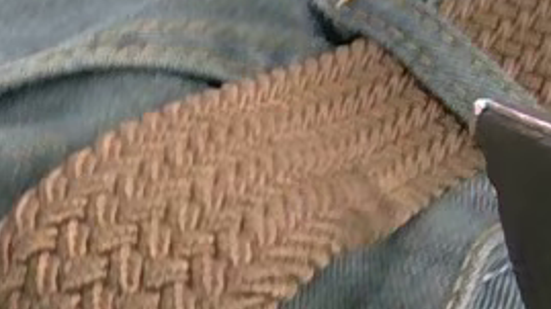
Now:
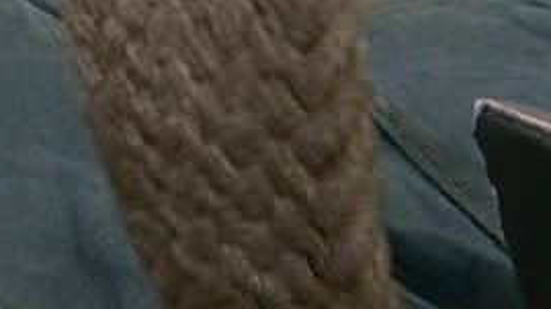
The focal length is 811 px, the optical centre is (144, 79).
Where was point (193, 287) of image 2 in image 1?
on the gripper
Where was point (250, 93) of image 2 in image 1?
moved
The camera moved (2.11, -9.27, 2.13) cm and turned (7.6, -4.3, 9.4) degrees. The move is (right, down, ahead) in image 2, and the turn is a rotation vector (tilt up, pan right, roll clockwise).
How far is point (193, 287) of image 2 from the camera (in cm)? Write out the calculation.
In image 1: it moves with the camera, so can't triangulate
Depth: about 8.4 cm
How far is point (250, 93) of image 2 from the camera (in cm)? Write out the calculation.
In image 1: it moved, so can't triangulate
Depth: about 7.6 cm
